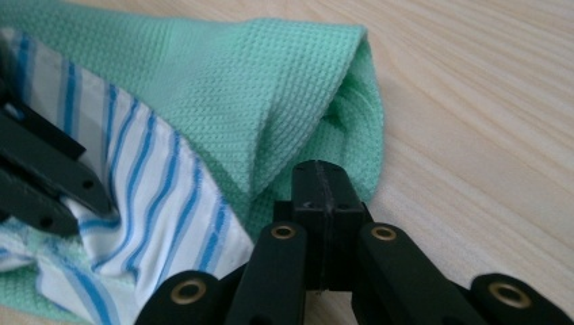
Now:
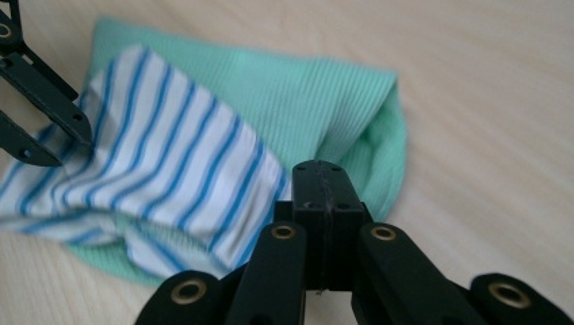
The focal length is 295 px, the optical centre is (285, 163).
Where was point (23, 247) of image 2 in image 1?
out of view
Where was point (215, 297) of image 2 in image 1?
on the gripper
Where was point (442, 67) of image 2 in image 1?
[426, 28]
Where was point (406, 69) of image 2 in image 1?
[383, 34]
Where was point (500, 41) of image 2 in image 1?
out of view
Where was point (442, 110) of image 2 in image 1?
[425, 82]
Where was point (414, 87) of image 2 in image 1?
[392, 55]
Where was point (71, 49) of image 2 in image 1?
out of view
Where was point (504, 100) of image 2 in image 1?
[503, 66]
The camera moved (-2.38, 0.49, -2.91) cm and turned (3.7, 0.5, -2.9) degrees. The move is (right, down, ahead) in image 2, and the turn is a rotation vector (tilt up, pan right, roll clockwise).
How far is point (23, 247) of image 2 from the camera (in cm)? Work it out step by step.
Match in image 1: out of view, so can't triangulate
Depth by eye: about 14.5 cm
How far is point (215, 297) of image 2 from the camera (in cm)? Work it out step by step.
Match in image 1: it moves with the camera, so can't triangulate
Depth by eye: about 5.5 cm
